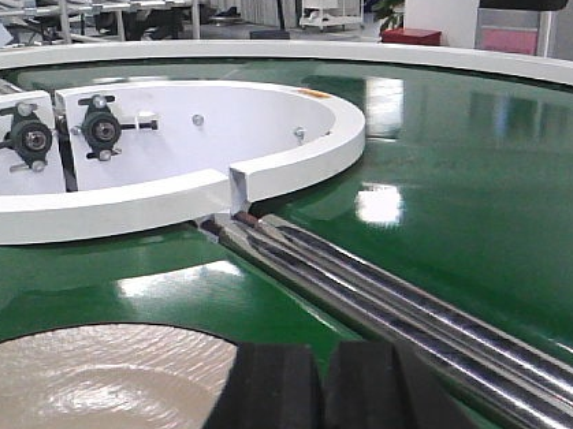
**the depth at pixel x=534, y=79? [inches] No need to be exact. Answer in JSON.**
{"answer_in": 50}

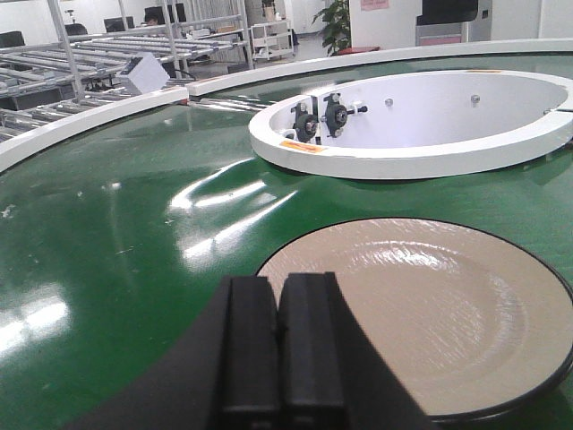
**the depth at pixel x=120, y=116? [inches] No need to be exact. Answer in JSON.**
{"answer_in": 47}

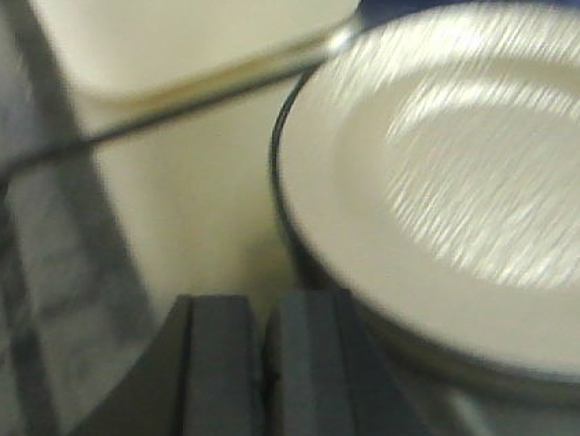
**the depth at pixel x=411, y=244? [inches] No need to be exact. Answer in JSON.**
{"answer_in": 12}

